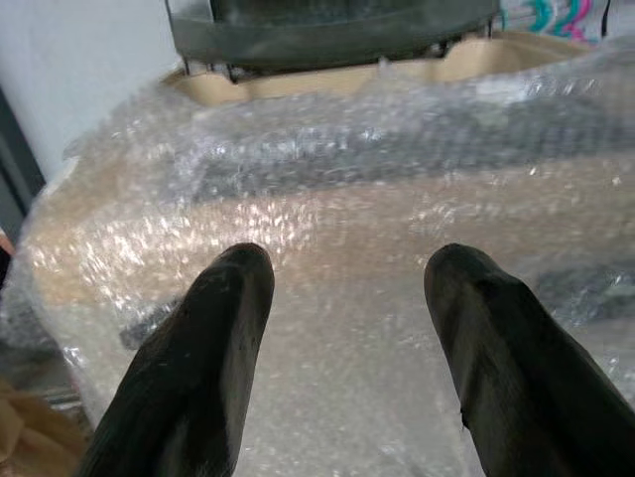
- depth margin the point at (302, 137) over the point at (444, 310): 144 millimeters
- estimated 3D distance, the point at (619, 309) to the point at (302, 137): 202 millimeters
- point-to-point distance the point at (52, 261)–the point at (608, 117): 314 millimeters
- Euclidean the point at (248, 174)–the point at (547, 238): 162 millimeters
- distance camera to the point at (52, 261): 222 millimeters
- the point at (619, 309) observed depth: 222 millimeters
